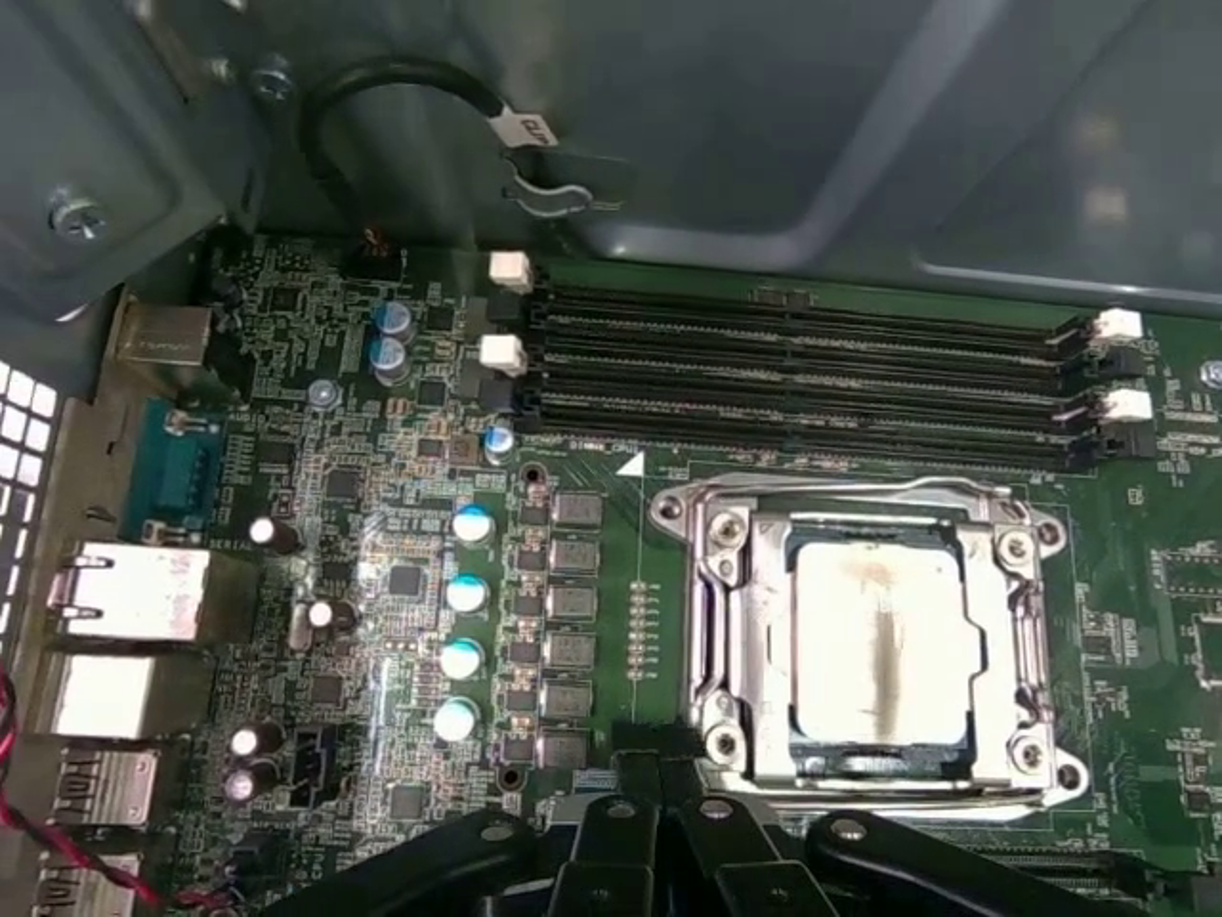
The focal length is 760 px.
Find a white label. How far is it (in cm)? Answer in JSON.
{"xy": [520, 128], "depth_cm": 15.0}
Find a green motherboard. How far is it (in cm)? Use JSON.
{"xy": [371, 472], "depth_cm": 17.5}
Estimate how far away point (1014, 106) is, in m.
0.136
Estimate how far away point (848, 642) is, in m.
0.168
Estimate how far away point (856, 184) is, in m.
0.162
